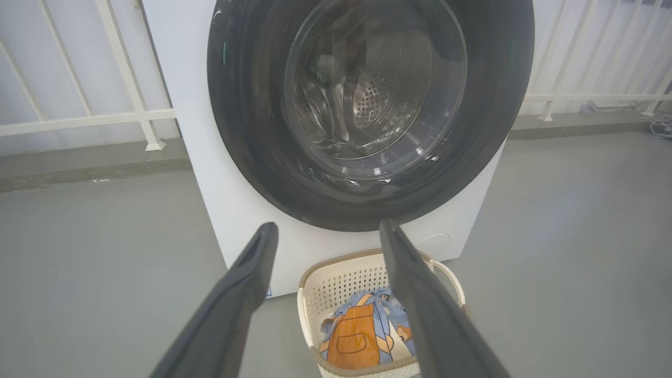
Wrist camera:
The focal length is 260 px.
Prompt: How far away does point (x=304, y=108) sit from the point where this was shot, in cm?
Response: About 42.0cm.

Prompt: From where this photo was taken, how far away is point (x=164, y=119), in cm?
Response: About 99.5cm.

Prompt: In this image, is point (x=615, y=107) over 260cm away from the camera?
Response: Nope.

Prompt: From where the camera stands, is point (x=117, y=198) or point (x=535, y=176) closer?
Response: Point (x=117, y=198).

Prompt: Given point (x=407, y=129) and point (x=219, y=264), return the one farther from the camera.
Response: Point (x=219, y=264).

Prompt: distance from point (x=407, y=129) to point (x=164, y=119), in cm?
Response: About 95.4cm.

